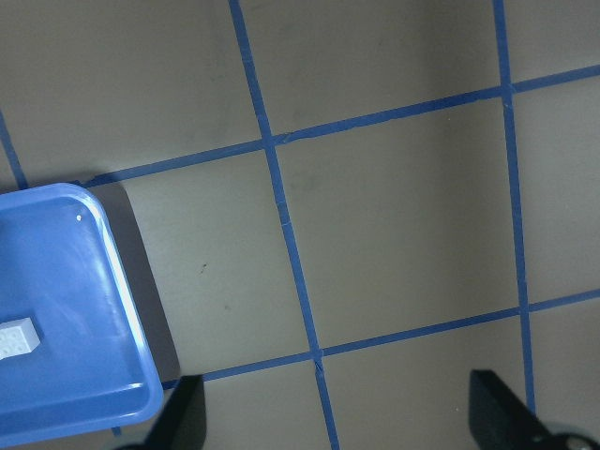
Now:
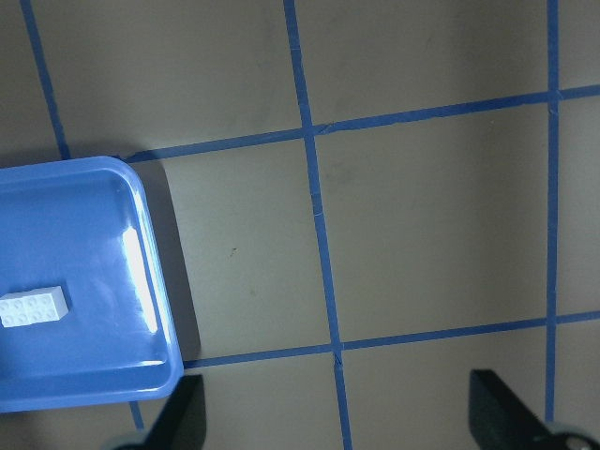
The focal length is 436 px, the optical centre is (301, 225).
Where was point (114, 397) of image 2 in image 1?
[94, 425]
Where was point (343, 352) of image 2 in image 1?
[323, 358]
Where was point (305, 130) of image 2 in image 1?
[265, 141]
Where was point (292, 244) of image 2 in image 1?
[262, 255]
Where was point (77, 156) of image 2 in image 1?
[34, 184]
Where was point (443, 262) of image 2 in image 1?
[414, 261]
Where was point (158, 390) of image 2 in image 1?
[139, 414]
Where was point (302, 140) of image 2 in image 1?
[263, 151]
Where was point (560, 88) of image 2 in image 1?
[512, 82]
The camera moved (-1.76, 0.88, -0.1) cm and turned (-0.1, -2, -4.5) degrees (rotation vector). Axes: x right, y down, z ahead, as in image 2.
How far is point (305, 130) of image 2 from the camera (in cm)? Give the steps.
Same point in image 1: (265, 141)
Lens distortion: small
With the camera's turn undone = (265, 141) rotated by (0.1, 2, 4.5) degrees = (287, 138)
Disparity in x = 287 − 305 = -18 px
Pixels from centre = 287 − 301 = -14 px
Depth = (focal length × move right − pixels from centre × move ahead) / disparity = (436 × (-1.76) − (-14) × (-0.1)) / (-18) = (-767.36 − 1.4) / (-18) = -768.76 / (-18) = 42.7 cm
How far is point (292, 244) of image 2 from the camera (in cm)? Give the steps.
Same point in image 1: (262, 255)
Lens distortion: small
With the camera's turn undone = (262, 255) rotated by (0.1, 2, 4.5) degrees = (275, 252)
Disparity in x = 275 − 292 = -17 px
Pixels from centre = 275 − 301 = -26 px
Depth = (focal length × move right − pixels from centre × move ahead) / disparity = (436 × (-1.76) − (-26) × (-0.1)) / (-17) = (-767.36 − 2.6) / (-17) = -769.96 / (-17) = 45.3 cm
